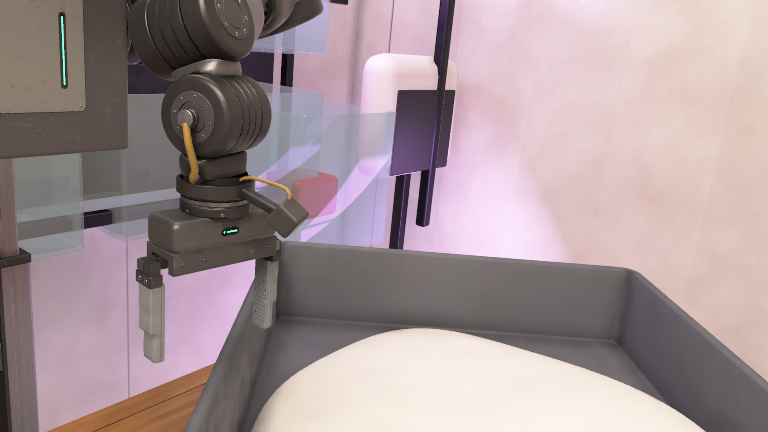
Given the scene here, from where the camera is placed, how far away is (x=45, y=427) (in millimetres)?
1877

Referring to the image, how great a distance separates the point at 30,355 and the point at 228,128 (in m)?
0.866

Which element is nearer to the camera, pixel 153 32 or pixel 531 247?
pixel 153 32

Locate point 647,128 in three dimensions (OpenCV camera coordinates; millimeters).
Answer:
(793, -263, 1930)

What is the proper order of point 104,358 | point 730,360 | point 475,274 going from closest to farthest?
point 730,360, point 475,274, point 104,358

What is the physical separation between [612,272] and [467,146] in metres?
1.163

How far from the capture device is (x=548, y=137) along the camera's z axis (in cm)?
212.5

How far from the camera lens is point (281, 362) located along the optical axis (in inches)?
41.77

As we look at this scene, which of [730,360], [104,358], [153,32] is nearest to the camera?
[153,32]

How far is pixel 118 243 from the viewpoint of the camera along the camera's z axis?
1926 mm

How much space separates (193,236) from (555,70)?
5.756 feet

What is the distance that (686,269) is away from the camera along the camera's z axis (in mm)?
1925

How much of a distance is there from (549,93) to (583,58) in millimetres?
152

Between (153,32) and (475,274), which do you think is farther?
(475,274)

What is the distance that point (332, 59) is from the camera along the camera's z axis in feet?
8.112

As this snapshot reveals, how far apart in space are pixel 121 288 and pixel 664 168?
1.687 meters

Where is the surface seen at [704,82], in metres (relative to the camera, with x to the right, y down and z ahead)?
(0.908, -0.378, 1.817)

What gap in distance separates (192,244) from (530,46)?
5.868 feet

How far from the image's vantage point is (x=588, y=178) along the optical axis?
206.4 cm

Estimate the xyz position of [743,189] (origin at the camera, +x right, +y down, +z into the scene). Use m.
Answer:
(1.009, -0.074, 1.799)

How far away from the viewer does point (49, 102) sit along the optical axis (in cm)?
88.4

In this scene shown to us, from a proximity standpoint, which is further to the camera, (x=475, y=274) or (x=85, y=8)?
(x=475, y=274)

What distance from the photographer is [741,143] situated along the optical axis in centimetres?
178.5
